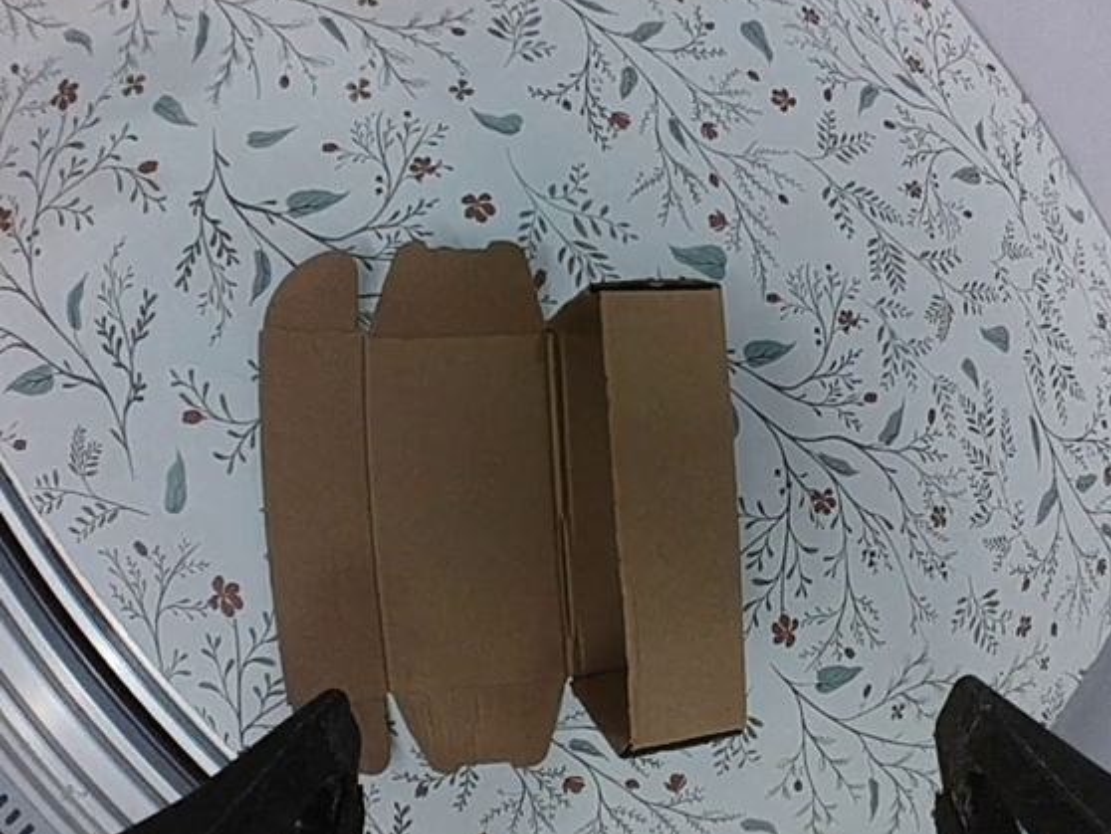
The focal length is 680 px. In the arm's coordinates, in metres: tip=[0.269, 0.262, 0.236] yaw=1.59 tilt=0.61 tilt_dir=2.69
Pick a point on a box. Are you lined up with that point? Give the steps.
Box: at (502, 524)
Where the gripper would land if lowered vertically: (496, 545)
Error right in the picture ≈ 0.003 m
Error up in the picture ≈ 0.010 m
Picture right, in the arm's axes = (cos(yaw), sin(yaw)) = (cos(1.59), sin(1.59)) = (-0.019, 1.000)
Picture up, in the arm's axes = (-sin(yaw), cos(yaw)) = (-1.000, -0.019)
Move = error right × picture right + error up × picture up = 0.003 × (-0.019, 1.000) + 0.010 × (-1.000, -0.019) = (-0.010, 0.003) m
Target = tip + move = (0.269, 0.262) + (-0.010, 0.003) = (0.259, 0.265) m
Distance to move = √((-0.010)² + 0.003²) = 0.010 m
Lined up (within 0.02 m)? 0.010 < 0.02, so yes
